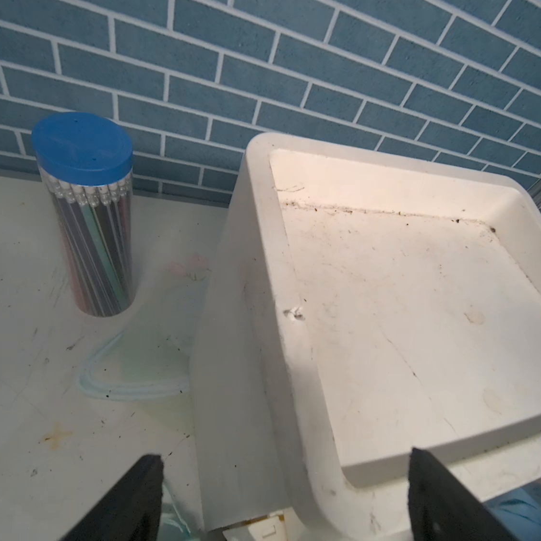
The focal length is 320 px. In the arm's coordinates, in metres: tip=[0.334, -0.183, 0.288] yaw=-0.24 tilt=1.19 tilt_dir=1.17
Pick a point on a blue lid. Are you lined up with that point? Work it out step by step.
Blue lid: pixel (84, 150)
Where the gripper would land if lowered vertically: (175, 525)
Error right in the picture ≈ -0.130 m
Error up in the picture ≈ 0.203 m
Picture right, in the arm's axes = (cos(yaw), sin(yaw)) = (cos(-0.24), sin(-0.24)) = (0.971, -0.238)
Picture up, in the arm's axes = (-sin(yaw), cos(yaw)) = (0.238, 0.971)
Move = error right × picture right + error up × picture up = -0.130 × (0.971, -0.238) + 0.203 × (0.238, 0.971) = (-0.078, 0.228) m
Goal = tip + move = (0.334, -0.183) + (-0.078, 0.228) = (0.256, 0.045) m
Distance to move = √((-0.078)² + 0.228²) = 0.241 m
Lined up (within 0.02 m)? 0.241 ≥ 0.02, so no
